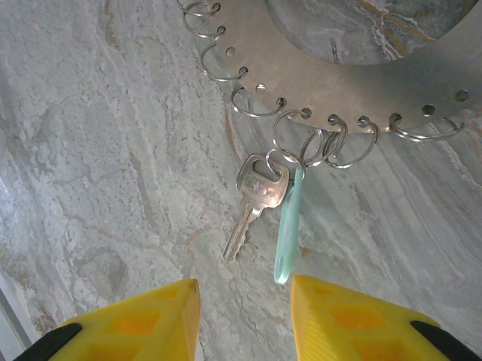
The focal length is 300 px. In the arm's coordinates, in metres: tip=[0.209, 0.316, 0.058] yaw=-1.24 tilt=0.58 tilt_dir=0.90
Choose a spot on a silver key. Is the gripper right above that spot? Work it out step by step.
Silver key: at (256, 197)
Spot straight below the gripper: (275, 261)
Offset right in the image ≈ -0.008 m
Offset up in the image ≈ 0.029 m
Image right, in the arm's axes = (cos(yaw), sin(yaw)) = (cos(-1.24), sin(-1.24)) = (0.325, -0.946)
Image up, in the arm's axes = (-sin(yaw), cos(yaw)) = (0.946, 0.325)
Move = offset right × image right + offset up × image up = -0.008 × (0.325, -0.946) + 0.029 × (0.946, 0.325) = (0.025, 0.017) m
Goal = tip + move = (0.209, 0.316) + (0.025, 0.017) = (0.234, 0.333) m
Distance to move = √(0.025² + 0.017²) = 0.030 m
Lined up (within 0.02 m)? 0.030 ≥ 0.02, so no
